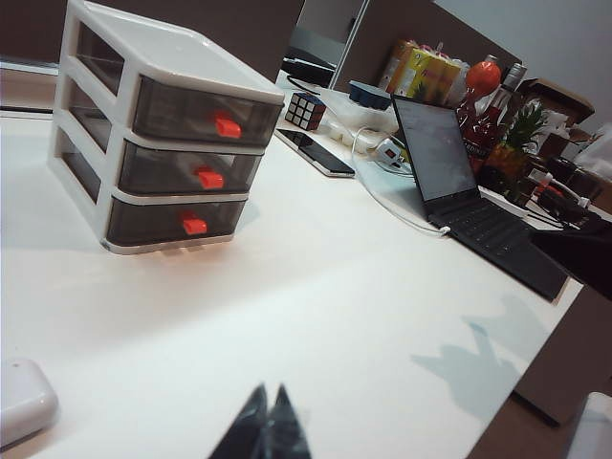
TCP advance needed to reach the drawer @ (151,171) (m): 0.252
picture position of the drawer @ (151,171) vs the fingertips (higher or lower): higher
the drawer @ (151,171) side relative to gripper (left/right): left
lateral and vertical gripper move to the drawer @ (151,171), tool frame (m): 0.119 to the left, 0.044 down
